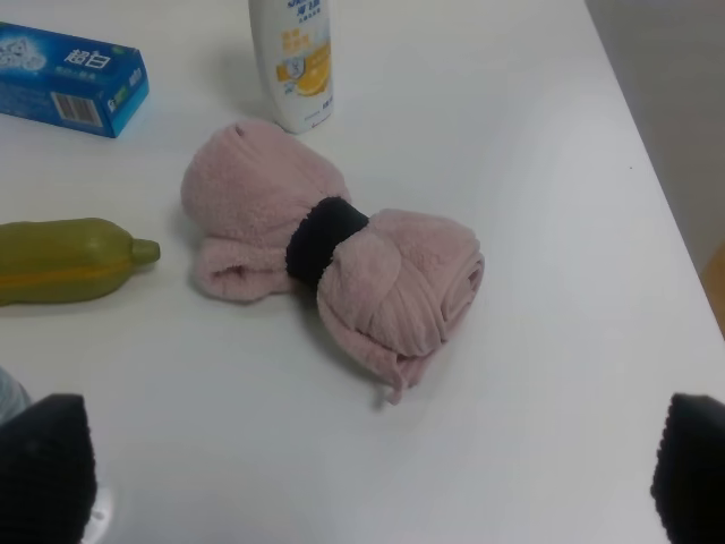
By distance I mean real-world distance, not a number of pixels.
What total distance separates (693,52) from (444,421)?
671 mm

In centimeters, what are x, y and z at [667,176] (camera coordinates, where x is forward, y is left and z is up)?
(102.1, -45.6, 14.8)

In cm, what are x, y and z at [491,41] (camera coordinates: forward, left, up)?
(61.1, -11.7, 20.8)

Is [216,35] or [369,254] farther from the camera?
[216,35]

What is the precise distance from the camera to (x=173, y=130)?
53.3cm

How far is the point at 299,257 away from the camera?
402 mm

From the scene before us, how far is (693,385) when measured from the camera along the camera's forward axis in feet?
1.34

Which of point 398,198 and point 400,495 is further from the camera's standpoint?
point 398,198

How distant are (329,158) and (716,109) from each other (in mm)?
649

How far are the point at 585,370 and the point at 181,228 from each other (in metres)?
0.28

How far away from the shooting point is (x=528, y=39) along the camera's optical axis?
0.61 meters

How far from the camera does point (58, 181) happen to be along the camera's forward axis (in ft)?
1.64

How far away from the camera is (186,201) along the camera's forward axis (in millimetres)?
420

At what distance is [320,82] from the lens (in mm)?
508

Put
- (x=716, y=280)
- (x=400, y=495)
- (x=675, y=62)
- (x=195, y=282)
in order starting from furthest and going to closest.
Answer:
(x=716, y=280) → (x=675, y=62) → (x=195, y=282) → (x=400, y=495)

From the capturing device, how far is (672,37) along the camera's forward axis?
2.687ft

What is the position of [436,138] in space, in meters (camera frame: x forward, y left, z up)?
(0.536, -0.060, 0.108)

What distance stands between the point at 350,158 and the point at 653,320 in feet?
0.79

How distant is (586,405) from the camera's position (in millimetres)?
402

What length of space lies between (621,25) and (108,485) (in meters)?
0.73

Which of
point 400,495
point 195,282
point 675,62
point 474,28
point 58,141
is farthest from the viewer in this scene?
point 675,62

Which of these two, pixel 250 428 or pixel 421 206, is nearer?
pixel 250 428

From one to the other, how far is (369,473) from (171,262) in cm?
19.5
